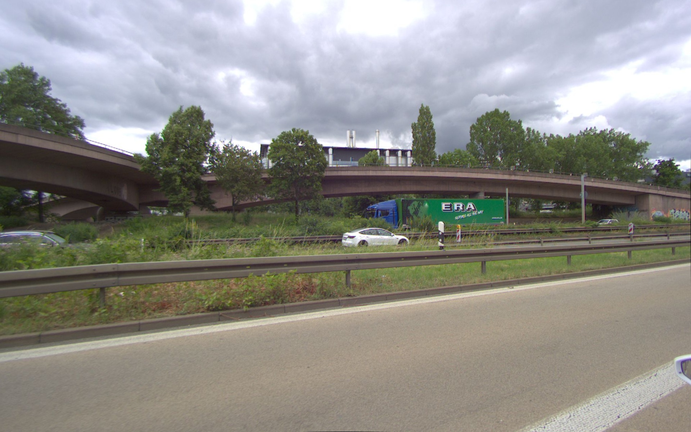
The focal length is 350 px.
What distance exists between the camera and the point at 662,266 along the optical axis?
1156cm

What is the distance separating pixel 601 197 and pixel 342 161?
4358 cm

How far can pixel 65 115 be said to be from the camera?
47155 millimetres

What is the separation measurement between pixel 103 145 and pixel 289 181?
61.3 feet

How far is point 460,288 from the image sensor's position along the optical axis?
293 inches

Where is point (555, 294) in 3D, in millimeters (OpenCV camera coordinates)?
(4149, 1457, 7094)

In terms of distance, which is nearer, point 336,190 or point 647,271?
point 647,271

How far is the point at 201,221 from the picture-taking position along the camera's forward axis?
41.1 m

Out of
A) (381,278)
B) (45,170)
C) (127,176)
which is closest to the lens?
(381,278)

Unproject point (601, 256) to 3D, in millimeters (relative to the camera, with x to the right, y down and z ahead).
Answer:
(8834, 1275, 12372)

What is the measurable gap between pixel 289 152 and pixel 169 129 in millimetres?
12851

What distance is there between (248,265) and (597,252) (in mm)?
12788

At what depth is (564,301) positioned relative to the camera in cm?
653

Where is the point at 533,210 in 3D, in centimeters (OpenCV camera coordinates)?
(3345, -144, 6381)

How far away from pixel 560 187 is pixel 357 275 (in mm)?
57982

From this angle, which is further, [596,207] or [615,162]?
[615,162]

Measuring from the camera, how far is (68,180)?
35231 mm

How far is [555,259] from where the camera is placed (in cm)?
1138

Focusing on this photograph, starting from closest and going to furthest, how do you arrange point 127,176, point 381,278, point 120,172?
1. point 381,278
2. point 120,172
3. point 127,176

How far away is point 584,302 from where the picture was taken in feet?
21.1

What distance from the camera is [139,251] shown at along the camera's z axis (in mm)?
8677

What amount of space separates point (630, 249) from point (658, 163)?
87.7 m

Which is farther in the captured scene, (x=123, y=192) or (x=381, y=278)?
(x=123, y=192)
